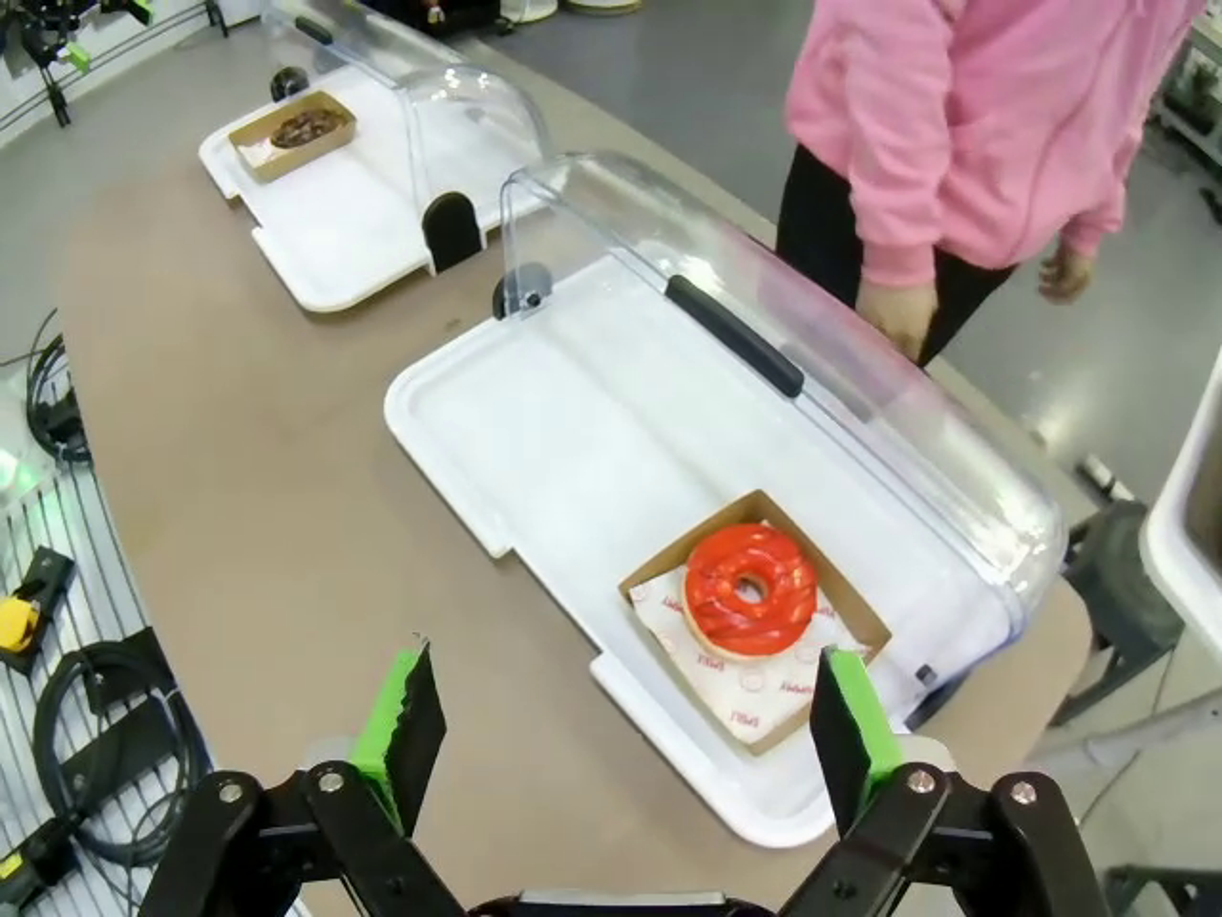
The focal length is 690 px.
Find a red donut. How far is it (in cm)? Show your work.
Pixel: (757, 554)
Endpoints: (750, 524), (750, 658)
Apparent span = 658 - 524 = 134 px
Actual span ≈ 9.1 cm
Depth = focal length × actual span / apparent span = 690 × 9.1 / 134 = 46.9 cm
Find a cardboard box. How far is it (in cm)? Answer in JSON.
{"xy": [270, 163], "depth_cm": 68.9}
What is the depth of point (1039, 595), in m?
0.30
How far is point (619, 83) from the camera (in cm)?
238.0
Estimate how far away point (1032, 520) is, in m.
0.32
